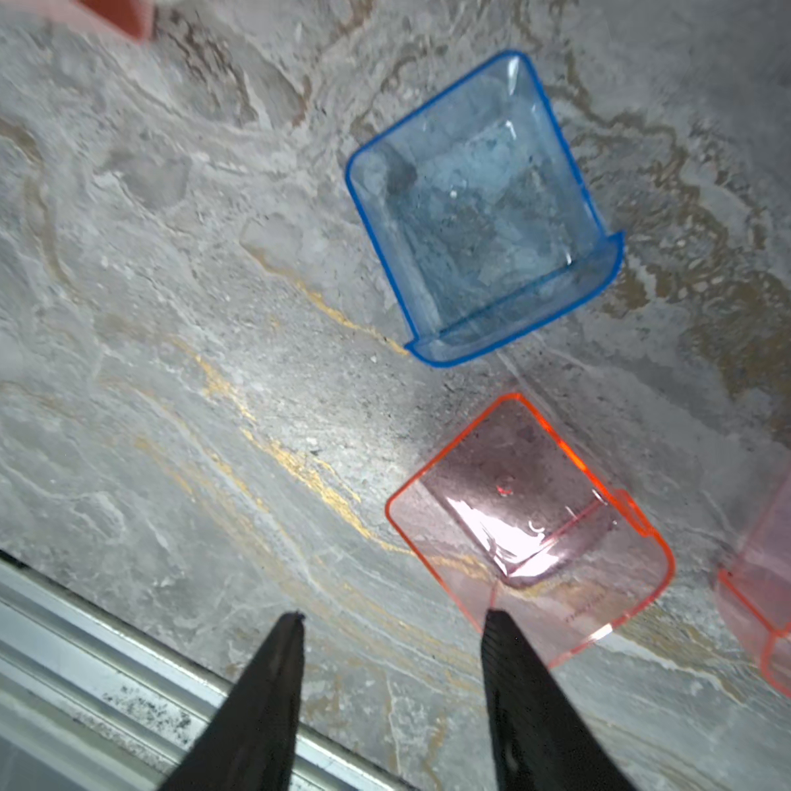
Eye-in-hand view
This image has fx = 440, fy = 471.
left/right shift for the blue tray at [498, 251]: right: 2.9 cm
forward end effector travel left to the blue tray at [498, 251]: 7.5 cm
